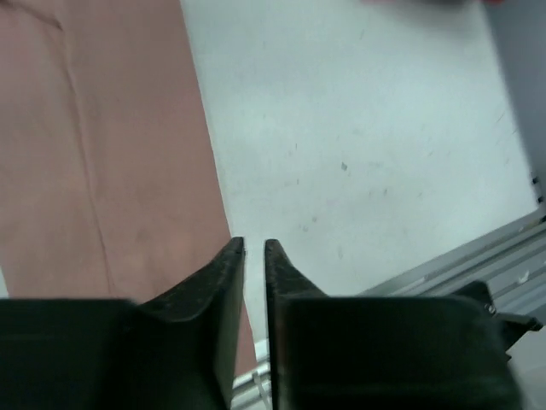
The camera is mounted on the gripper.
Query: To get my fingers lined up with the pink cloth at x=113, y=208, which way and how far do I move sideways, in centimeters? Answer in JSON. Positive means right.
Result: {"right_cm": -15.2}
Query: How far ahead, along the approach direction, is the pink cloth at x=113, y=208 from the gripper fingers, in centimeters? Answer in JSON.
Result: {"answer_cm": 13.2}
